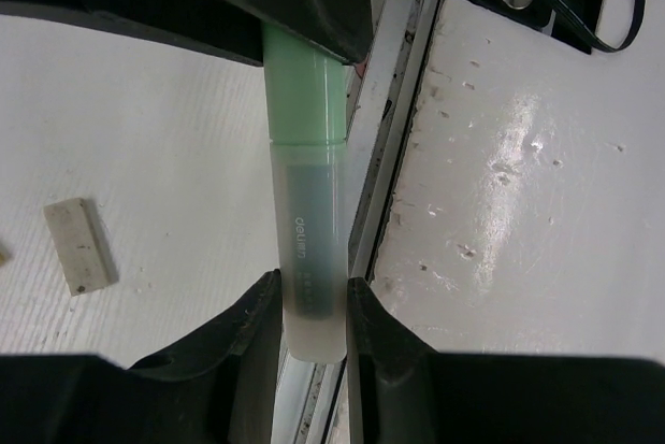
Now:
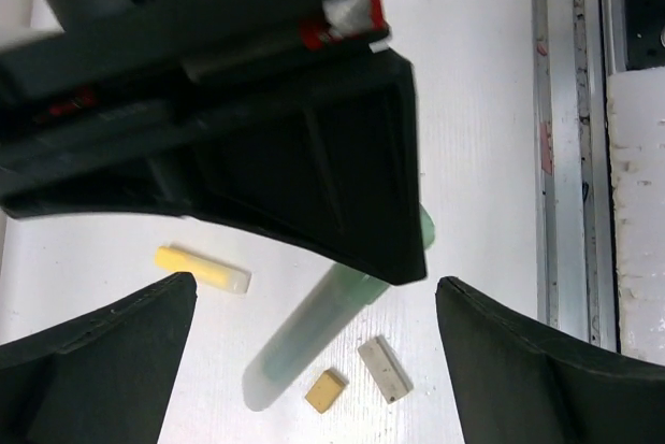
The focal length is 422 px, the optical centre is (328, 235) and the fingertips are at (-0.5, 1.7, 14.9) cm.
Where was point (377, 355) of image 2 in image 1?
[75, 223]
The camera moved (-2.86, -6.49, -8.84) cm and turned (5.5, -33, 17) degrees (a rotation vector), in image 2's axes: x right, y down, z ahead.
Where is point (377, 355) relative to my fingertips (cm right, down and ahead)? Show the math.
Match in image 1: (75, 223)
Lens distortion: small
Without the rotation = (75, 223) rotated by (-5.5, 33, -17) degrees = (351, 294)
Disparity in y = 294 - 355 = -61 px
Pixels from centre = 294 - 235 = 59 px
Depth = (focal length · move down - pixels from centre · move ahead) / disparity = (422 · (-6.49) - 59 · (-8.84)) / (-61) = (-2738.78 - (-521.56)) / (-61) = -2217.22 / (-61) = 36.3 cm
Right of the camera = (x - centre x) · depth / focal length = (377 - 328) · 36.3 / 422 = 4.2 cm
Down from the camera = (y - centre y) · depth / focal length = (355 - 235) · 36.3 / 422 = 10.3 cm
From the fingertips = (right, down, depth) - fingertips = (4.2, 10.3, 36.3) - (-0.5, 1.7, 14.9) = (4.7, 8.6, 21.4) cm
Would closing now pinch that exact spot? no
